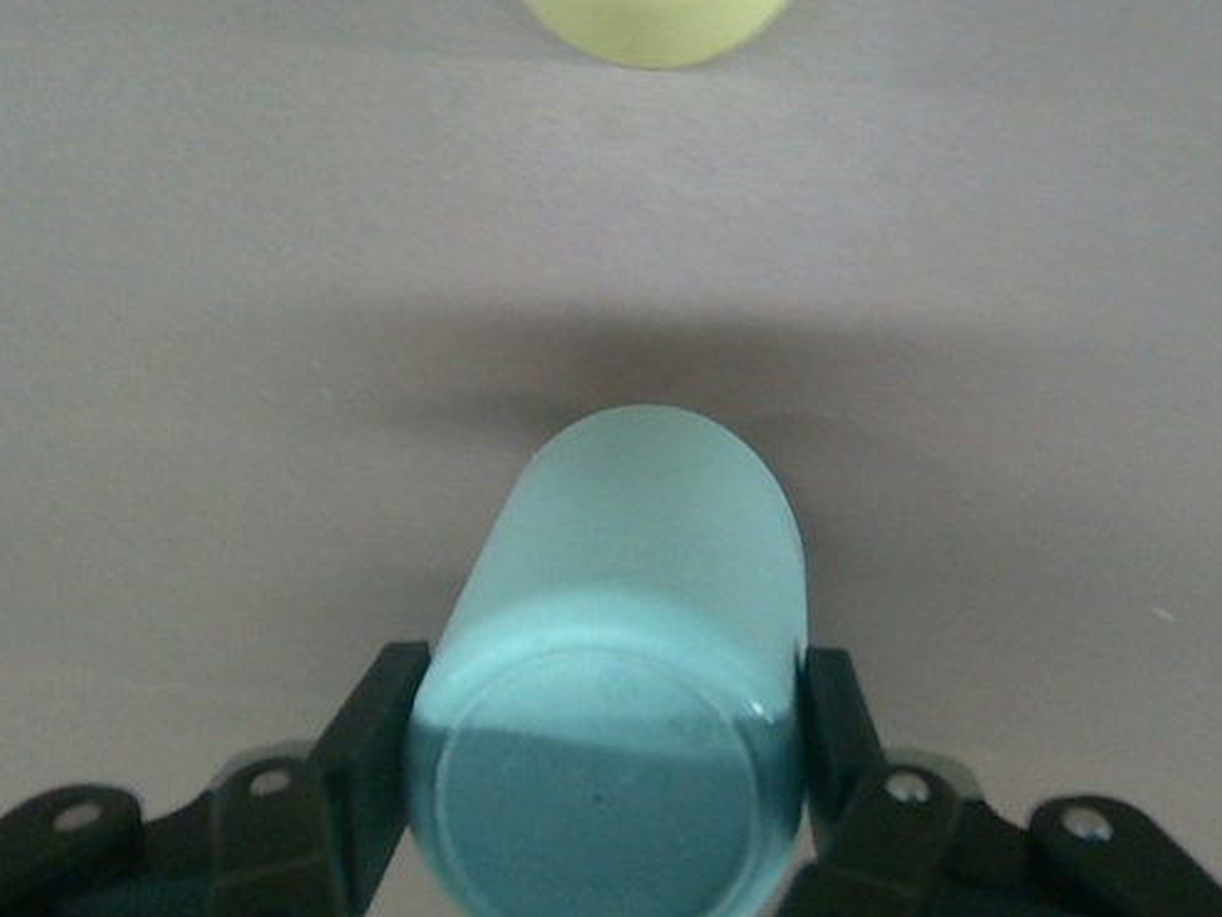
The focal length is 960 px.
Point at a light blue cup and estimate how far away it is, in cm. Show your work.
Pixel: (607, 753)
Edge pixels: (432, 666), (794, 677)
Size in pixels = √((794 − 432)² + (677 − 666)²) = 362 px
Physical size ≈ 5.1 cm
Distance from the camera = focal length × physical size / size in pixels = 960 × 5.1 / 362 = 13.5 cm
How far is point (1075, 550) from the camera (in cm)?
23.8
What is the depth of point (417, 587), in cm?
24.3
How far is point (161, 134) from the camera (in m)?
0.232
